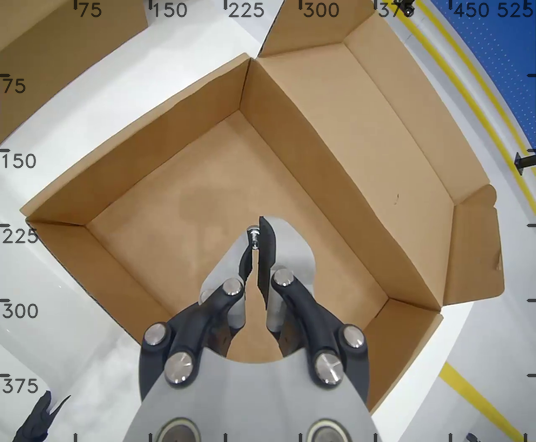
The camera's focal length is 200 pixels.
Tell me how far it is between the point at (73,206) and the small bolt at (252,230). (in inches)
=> 5.8 inches
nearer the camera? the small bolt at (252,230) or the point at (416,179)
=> the small bolt at (252,230)
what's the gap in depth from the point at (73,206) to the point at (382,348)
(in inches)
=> 2.9 inches
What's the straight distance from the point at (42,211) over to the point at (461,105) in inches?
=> 82.9 inches
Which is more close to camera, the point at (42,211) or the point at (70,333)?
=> the point at (42,211)
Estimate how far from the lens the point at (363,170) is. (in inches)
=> 8.5 inches
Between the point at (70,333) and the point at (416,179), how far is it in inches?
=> 18.2 inches
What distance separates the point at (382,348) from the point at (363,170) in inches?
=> 8.1 inches
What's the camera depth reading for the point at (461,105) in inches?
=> 50.1 inches
